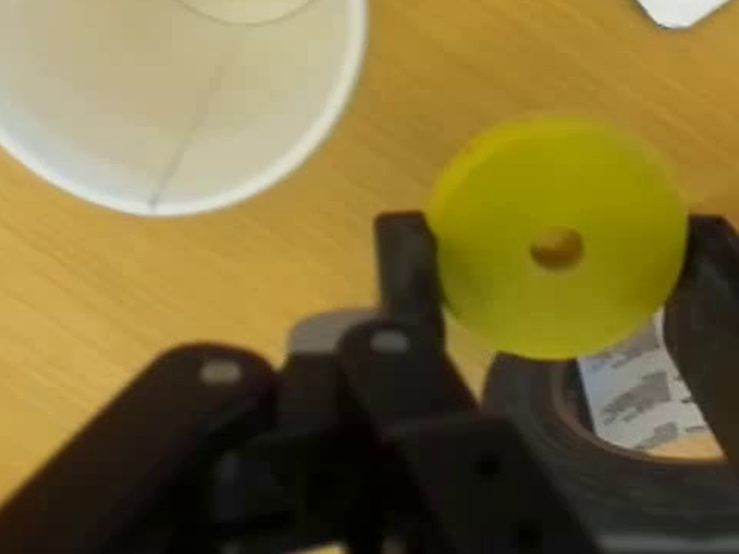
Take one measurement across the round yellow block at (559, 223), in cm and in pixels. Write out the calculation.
True size: about 3.6 cm
Edges: (537, 120), (587, 353)
Apparent size = sqrt((587 - 537)^2 + (353 - 120)^2) = 238 px
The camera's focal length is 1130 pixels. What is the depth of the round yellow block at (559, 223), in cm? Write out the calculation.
Distance = focal length * true size / apparent size = 1130 * 3.6 / 238 = 17.1 cm
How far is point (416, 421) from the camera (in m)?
0.104
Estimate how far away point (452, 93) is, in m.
0.342
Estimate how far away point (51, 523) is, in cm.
9.6
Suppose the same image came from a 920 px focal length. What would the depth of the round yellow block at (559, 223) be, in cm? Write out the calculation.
Distance = focal length * true size / apparent size = 920 * 3.6 / 238 = 13.9 cm
